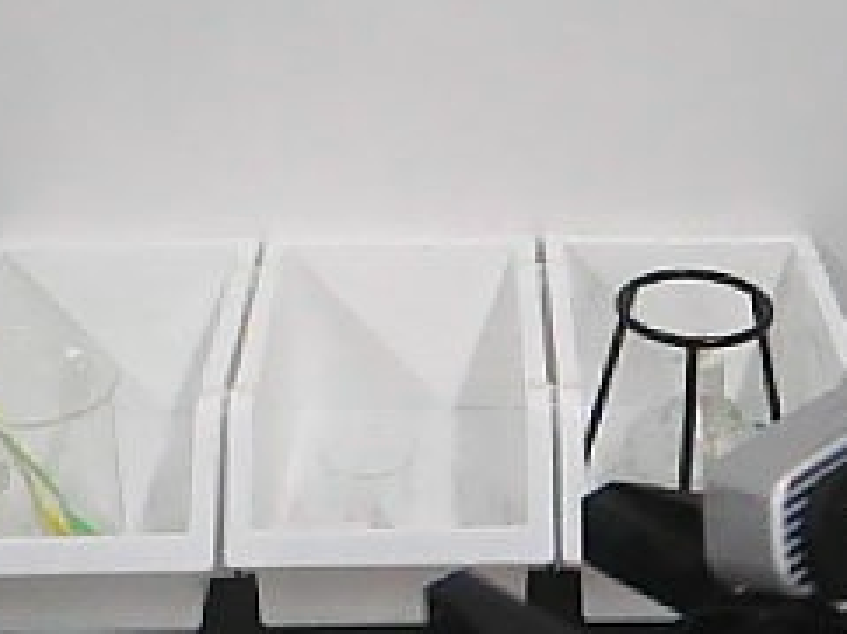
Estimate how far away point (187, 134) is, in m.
0.958
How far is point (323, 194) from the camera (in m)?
0.975
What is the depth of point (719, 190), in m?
0.982
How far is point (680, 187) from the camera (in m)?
0.982
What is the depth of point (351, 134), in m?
0.962
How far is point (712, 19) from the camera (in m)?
0.939
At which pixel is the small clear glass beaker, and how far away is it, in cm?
(365, 499), 92.2 cm
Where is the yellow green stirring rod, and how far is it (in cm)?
(61, 516), 90.1 cm
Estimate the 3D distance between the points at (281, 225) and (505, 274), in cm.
13.1
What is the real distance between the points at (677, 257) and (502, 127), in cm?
12.5
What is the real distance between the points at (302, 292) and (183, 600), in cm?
21.8
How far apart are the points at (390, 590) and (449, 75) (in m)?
0.290
